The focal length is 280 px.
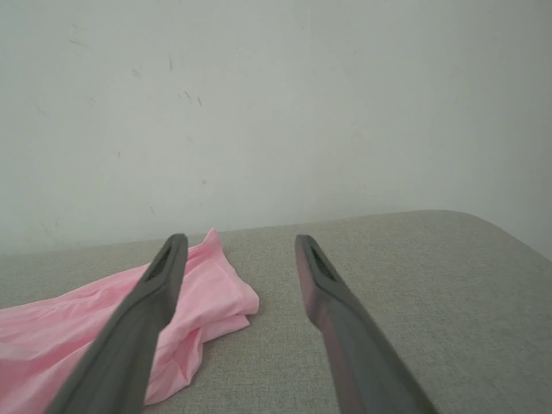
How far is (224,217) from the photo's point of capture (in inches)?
24.77

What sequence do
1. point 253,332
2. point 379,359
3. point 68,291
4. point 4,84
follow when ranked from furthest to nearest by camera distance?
point 4,84 > point 68,291 > point 253,332 > point 379,359

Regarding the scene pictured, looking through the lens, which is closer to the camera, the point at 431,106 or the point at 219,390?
the point at 219,390

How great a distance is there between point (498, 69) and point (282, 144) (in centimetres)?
43.4

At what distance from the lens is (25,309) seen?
11.05 inches

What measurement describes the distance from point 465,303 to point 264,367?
0.201m

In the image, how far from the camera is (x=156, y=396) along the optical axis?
192mm

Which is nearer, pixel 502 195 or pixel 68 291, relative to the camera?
pixel 68 291

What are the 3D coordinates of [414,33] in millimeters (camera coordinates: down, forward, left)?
(-312, 556, -248)

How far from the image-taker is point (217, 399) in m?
0.193

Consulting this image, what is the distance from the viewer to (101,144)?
550 millimetres

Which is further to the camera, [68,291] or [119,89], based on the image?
[119,89]

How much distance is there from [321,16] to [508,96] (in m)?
0.406

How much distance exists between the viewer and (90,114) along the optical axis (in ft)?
1.737

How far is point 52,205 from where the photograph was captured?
1.884 feet

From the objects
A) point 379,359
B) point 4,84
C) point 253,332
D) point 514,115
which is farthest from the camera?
point 514,115

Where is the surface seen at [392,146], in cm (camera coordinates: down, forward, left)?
(-12.3, 62.0, -23.6)

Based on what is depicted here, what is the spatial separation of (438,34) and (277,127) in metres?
0.330

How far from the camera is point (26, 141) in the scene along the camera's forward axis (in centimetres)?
52.8

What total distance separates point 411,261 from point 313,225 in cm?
15.4

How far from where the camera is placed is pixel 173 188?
0.595 metres

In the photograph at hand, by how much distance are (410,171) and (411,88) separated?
0.539ft

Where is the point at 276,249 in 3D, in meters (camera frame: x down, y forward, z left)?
(0.058, 0.391, 0.000)
